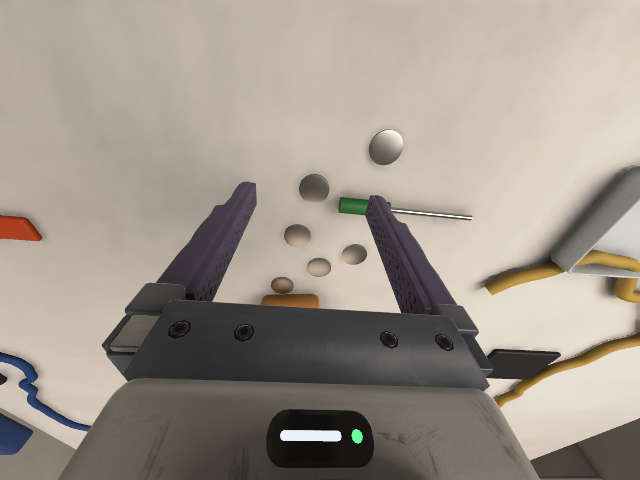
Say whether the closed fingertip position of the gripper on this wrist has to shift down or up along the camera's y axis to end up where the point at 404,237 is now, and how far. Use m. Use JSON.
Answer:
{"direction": "down", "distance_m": 0.028}

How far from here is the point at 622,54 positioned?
0.169 metres

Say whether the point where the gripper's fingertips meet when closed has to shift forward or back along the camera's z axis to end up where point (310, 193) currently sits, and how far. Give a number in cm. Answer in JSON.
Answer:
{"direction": "forward", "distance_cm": 5.9}

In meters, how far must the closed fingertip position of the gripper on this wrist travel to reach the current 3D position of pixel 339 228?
0.093

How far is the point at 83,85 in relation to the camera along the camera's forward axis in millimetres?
173

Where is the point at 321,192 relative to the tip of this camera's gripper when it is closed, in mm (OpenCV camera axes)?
(7, -17, 58)

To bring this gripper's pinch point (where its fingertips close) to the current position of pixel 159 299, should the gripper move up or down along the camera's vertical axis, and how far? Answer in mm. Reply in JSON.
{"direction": "down", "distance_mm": 48}

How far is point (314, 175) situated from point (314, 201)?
0.088 ft

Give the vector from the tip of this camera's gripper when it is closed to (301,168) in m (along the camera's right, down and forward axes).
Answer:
(-0.012, -0.038, 0.048)

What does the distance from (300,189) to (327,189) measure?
2.6cm

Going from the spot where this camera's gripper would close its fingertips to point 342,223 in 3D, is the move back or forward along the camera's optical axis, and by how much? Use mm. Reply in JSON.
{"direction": "forward", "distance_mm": 84}

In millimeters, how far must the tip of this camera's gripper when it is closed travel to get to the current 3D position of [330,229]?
91

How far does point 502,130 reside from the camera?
0.197m

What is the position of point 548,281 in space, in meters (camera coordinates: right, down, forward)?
(0.313, 0.057, 0.310)

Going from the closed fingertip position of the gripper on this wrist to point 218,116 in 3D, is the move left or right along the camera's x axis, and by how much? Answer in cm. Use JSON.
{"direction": "left", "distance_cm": 7.9}

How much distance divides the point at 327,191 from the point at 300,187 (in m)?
0.027

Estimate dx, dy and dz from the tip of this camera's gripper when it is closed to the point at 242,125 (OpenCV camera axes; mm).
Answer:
(-60, -67, 26)

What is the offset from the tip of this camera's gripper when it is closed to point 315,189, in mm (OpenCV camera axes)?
(1, -20, 56)

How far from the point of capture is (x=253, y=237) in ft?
0.846

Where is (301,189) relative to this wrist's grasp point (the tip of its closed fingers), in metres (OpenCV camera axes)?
(-0.013, -0.020, 0.056)
